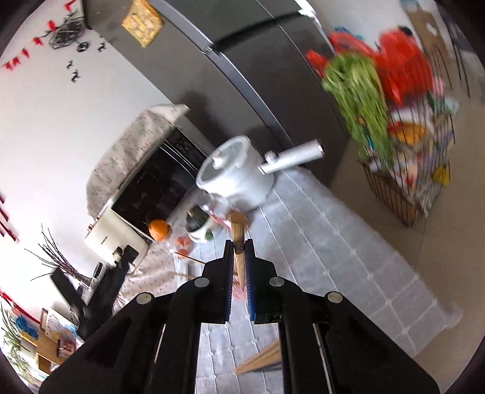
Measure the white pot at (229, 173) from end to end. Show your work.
Actual span ≈ 23.6 cm
Edge pixels: (210, 155), (270, 190)
Span in pixels = √((270 − 210)² + (190 − 155)²) = 69 px
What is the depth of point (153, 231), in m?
0.65
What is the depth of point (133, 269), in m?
0.71
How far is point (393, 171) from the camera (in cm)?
38.4
